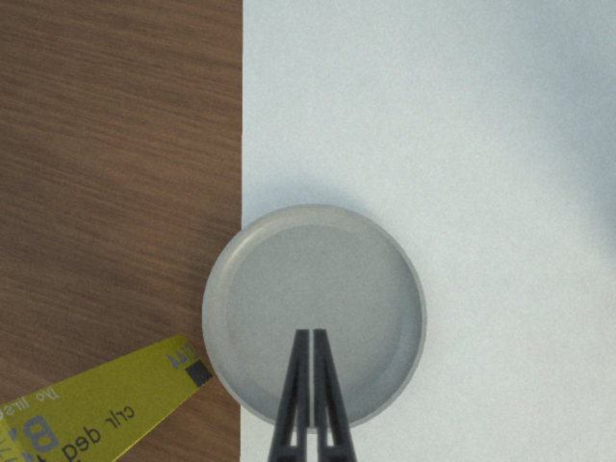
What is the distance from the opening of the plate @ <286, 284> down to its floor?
0.011 m
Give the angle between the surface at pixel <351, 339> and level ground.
0°
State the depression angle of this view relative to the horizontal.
82°
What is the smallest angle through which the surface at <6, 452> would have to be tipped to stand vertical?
90°
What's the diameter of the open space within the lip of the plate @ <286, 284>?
0.141 m
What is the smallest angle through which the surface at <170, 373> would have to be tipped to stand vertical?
0°
